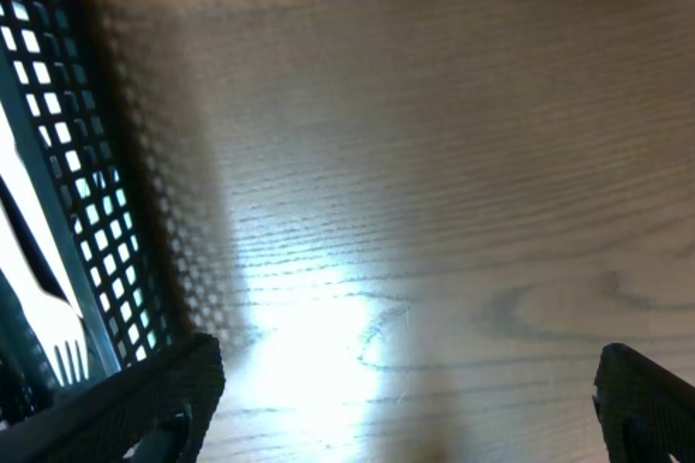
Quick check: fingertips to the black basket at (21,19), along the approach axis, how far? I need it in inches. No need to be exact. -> 5 inches
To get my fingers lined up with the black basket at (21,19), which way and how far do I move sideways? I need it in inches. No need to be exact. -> 6 inches left
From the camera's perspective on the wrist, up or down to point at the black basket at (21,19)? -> up
